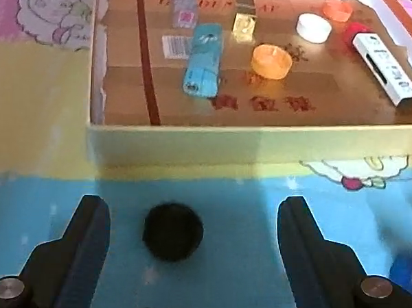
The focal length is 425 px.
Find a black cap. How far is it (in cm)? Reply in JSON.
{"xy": [173, 232], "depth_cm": 21.2}
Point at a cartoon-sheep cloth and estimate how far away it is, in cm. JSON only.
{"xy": [39, 65], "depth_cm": 29.1}
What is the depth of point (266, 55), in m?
0.318
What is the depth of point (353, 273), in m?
0.083
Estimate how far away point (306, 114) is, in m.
0.282
